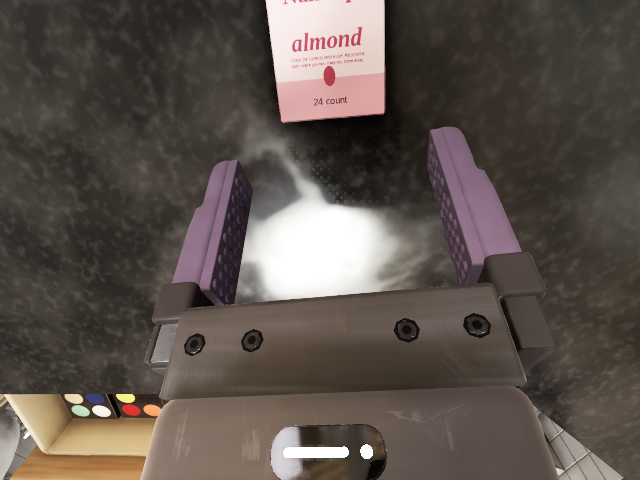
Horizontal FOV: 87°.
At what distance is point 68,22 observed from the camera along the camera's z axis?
0.166 m

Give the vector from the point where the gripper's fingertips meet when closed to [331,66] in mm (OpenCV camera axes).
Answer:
(0, -48, 23)

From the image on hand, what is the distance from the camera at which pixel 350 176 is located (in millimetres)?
189

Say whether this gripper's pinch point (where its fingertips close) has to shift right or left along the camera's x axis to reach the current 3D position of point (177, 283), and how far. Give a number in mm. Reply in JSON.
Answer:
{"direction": "left", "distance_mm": 44}

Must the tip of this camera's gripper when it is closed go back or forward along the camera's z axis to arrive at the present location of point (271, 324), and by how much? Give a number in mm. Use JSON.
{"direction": "back", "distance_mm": 56}

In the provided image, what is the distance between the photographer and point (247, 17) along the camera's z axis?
160 millimetres

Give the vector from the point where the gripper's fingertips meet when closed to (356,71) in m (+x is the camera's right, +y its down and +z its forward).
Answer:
(0.011, -0.046, 0.024)

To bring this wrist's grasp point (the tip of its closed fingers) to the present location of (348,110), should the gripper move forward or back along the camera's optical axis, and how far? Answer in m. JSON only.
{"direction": "forward", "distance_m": 0.031}

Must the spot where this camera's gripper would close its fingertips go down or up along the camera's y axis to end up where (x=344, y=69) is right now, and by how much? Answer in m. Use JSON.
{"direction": "up", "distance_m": 0.047}

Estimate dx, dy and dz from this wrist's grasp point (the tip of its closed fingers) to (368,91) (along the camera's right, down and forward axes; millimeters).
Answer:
(17, -39, 27)

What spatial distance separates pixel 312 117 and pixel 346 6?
4.6cm

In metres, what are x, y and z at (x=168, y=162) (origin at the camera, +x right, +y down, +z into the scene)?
(-0.087, -0.045, 0.193)

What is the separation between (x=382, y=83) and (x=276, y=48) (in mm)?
50

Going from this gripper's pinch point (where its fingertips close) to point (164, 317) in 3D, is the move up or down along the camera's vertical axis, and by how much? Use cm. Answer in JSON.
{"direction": "down", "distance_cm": 4.9}

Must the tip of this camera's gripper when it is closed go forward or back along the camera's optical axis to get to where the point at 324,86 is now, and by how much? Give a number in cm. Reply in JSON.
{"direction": "forward", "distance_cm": 2.7}

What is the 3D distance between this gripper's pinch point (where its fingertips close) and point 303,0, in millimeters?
73

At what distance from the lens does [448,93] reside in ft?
0.550

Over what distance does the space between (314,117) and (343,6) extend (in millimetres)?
46

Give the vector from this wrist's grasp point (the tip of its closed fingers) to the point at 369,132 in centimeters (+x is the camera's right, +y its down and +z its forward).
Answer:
(2.1, -2.8, 5.1)

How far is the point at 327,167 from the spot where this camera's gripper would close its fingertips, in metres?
0.062
